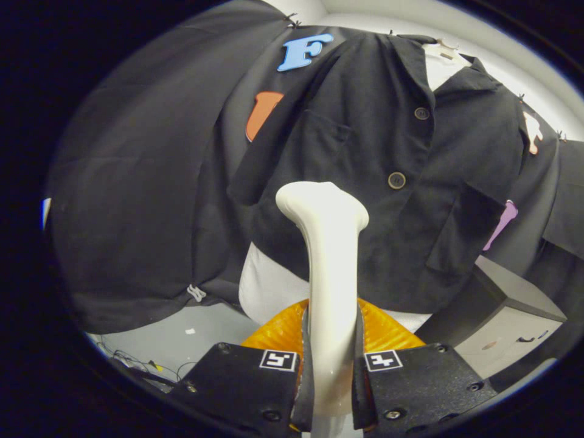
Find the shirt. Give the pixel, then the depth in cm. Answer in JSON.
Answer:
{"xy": [379, 182], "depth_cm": 24.1}

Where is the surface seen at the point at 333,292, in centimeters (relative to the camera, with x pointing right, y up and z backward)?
(2.3, -5.0, -10.7)

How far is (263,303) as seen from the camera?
1.184 feet

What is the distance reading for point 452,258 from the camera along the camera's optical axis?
0.217 m

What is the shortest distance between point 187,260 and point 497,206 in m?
1.277

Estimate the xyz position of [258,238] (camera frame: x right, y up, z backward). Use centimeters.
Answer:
(-5.8, -3.6, -32.8)

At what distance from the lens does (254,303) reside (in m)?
0.373

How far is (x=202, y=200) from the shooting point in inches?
35.75

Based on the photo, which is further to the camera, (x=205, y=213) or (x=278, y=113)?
(x=205, y=213)

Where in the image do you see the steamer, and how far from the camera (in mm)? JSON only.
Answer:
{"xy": [331, 255], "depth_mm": 119}

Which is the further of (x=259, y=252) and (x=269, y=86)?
(x=269, y=86)

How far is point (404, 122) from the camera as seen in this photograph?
0.703 ft

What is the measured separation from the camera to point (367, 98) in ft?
0.741

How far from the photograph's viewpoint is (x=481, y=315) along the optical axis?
0.151 m

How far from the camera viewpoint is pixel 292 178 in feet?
0.933

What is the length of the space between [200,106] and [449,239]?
3.050 feet

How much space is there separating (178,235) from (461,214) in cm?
108.1

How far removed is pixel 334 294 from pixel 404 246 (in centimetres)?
19.3

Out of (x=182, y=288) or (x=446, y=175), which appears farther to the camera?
(x=182, y=288)
